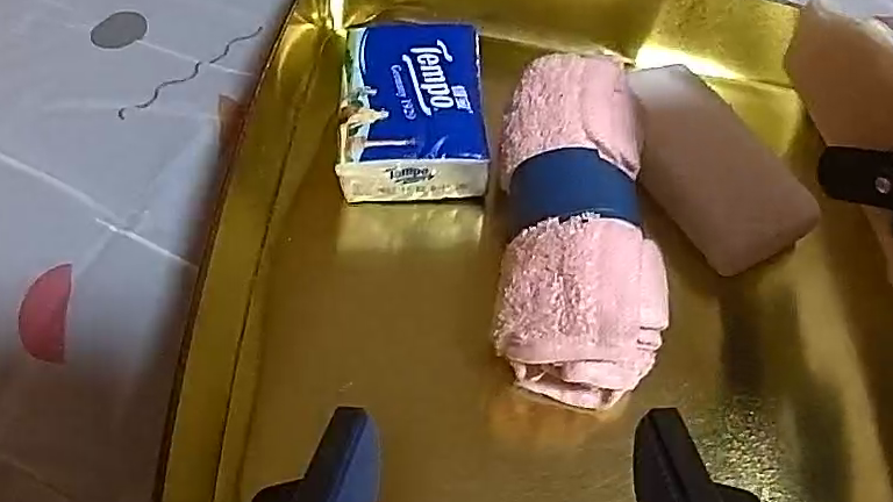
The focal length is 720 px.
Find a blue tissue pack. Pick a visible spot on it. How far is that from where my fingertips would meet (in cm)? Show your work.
Where the fingertips would meet: at (503, 420), depth ≈ 13.1 cm
Blue tissue pack: at (415, 108), depth ≈ 25.2 cm
Forward = object depth − fingertip depth = 25.2 − 13.1 = 12.1 cm
Right of the fingertips ≈ -3.2 cm
Down from the fingertips ≈ -8.0 cm
Total distance = √(forward² + right² + down²) = √(12.1² + (-3.2)² + (-8.0)²) = 14.9 cm
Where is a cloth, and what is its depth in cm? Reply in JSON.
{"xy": [852, 85], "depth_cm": 22.7}
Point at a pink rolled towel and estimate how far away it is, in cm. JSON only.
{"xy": [579, 259], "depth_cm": 20.9}
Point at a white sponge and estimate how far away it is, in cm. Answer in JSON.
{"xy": [724, 166], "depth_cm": 27.1}
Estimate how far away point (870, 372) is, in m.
0.252
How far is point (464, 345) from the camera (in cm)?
23.3
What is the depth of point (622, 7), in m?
0.323
